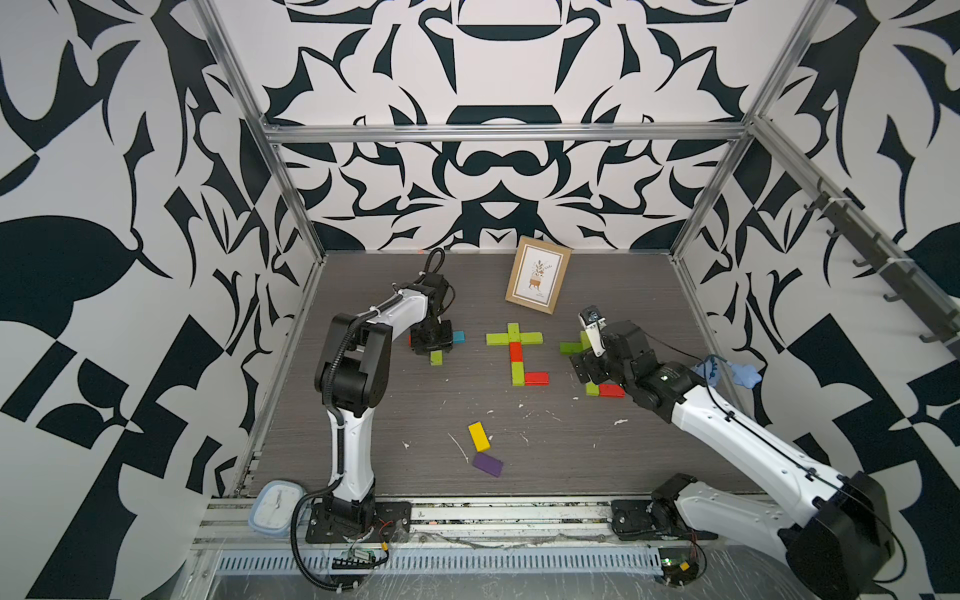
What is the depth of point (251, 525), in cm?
72.4
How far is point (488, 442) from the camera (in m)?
0.848
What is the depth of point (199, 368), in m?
0.773
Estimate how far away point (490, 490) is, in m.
0.800
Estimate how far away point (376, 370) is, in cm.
55.0
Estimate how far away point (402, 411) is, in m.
0.905
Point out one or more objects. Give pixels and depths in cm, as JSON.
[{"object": "lime block stacked middle", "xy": [513, 330], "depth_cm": 102.7}, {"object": "red block", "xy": [516, 350], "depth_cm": 101.2}, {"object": "lime block", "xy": [496, 339], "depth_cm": 101.1}, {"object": "yellow block", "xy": [478, 434], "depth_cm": 85.9}, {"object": "wooden picture frame", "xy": [539, 272], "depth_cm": 105.5}, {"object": "blue cloth", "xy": [708, 369], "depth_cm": 86.3}]
